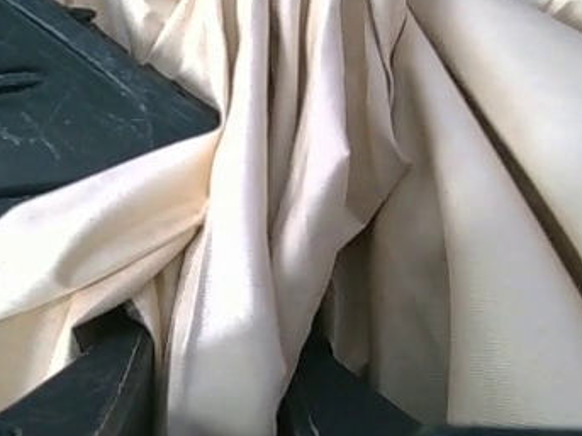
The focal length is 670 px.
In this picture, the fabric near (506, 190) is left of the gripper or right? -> right
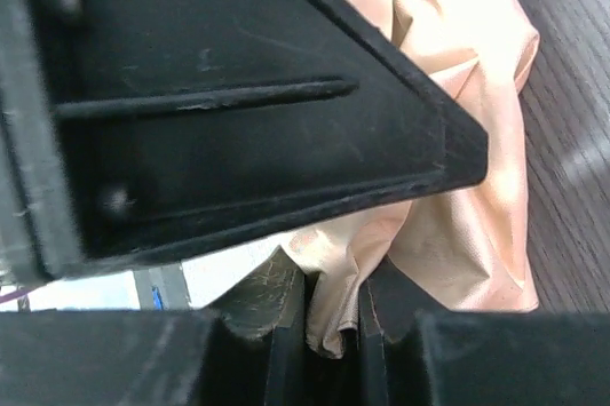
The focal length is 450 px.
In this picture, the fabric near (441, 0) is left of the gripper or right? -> right
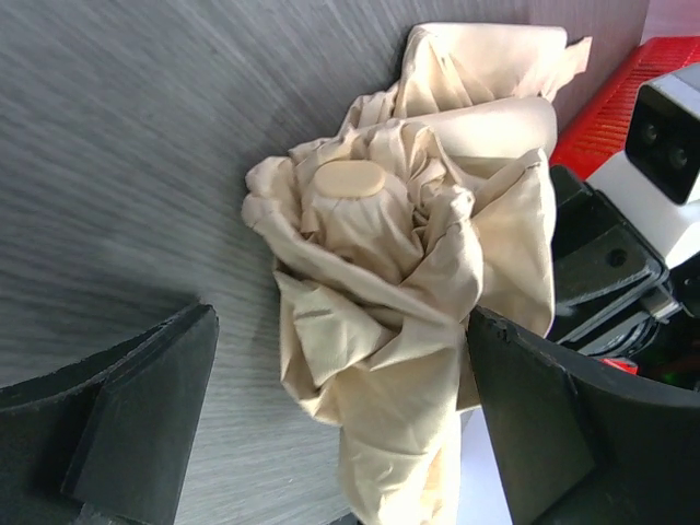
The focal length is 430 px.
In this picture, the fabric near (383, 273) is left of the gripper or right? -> right
